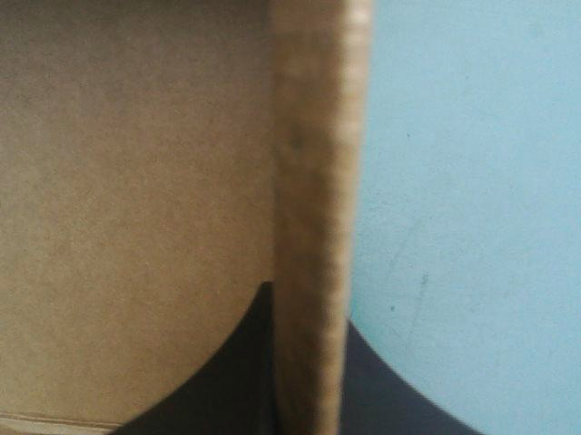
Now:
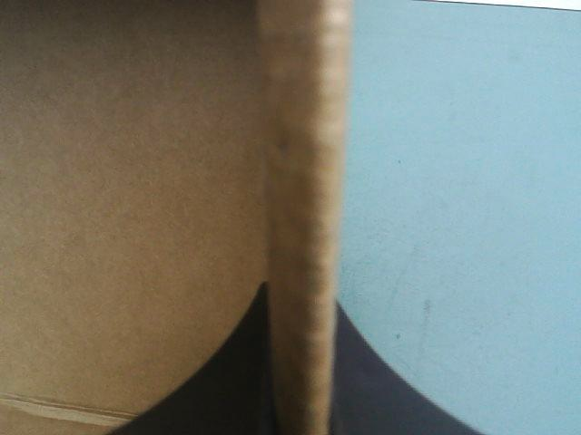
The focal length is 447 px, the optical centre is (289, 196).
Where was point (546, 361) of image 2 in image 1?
[541, 340]
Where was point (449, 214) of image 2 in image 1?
[455, 190]
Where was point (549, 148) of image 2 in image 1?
[565, 125]
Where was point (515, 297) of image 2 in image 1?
[515, 276]
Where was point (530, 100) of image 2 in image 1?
[550, 75]
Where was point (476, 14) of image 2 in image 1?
out of view
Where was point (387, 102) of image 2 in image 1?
[399, 74]
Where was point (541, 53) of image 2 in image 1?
[565, 25]
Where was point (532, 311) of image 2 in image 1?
[532, 290]
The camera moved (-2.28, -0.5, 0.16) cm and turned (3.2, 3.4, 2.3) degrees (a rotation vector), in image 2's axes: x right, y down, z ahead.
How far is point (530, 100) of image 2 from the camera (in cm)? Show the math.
In image 1: (550, 75)
Lens distortion: small
Corrected for the turn = (550, 75) rotated by (-3.2, -3.4, -2.3) degrees = (508, 95)
Disparity in x = 508 - 530 = -22 px
Pixels from centre = 508 - 289 = 219 px
Depth = (focal length × move right - pixels from centre × move ahead) / disparity = (447 × (-2.28) - 219 × 0.16) / (-22) = (-1019.16 - 35.04) / (-22) = -1054.2 / (-22) = 47.9 cm
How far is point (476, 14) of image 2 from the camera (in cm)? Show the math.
In image 1: out of view, so can't triangulate
Estimated depth ≈ 52.2 cm
